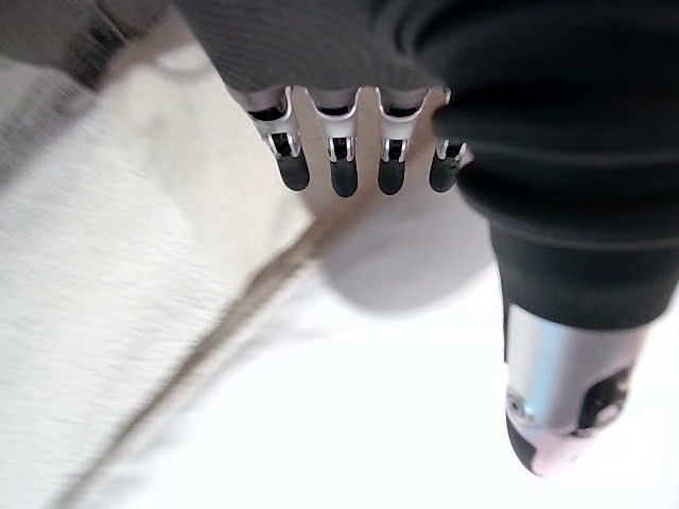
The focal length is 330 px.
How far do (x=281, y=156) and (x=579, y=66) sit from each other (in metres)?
0.13

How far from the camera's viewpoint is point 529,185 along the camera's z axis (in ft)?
0.21

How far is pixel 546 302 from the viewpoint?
75 millimetres

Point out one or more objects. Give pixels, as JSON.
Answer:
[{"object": "duvet", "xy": [350, 425]}]

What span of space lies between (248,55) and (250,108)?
54mm

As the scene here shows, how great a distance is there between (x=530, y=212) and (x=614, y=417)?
0.238 feet

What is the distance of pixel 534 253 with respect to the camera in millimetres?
67

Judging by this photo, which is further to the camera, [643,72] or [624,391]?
[624,391]

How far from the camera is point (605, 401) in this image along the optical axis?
89 millimetres

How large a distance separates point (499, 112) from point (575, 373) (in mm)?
69

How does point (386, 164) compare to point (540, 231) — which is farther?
point (386, 164)

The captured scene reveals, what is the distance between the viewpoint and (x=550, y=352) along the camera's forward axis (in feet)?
0.28

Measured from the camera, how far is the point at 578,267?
65 mm

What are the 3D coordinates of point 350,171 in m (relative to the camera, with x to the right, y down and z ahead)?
(0.002, -0.057, 0.184)

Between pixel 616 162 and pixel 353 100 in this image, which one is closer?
pixel 616 162

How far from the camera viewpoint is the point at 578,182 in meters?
0.06

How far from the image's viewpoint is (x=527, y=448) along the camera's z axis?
112 millimetres

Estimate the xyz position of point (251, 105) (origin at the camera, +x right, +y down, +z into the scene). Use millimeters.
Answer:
(-35, -63, 124)
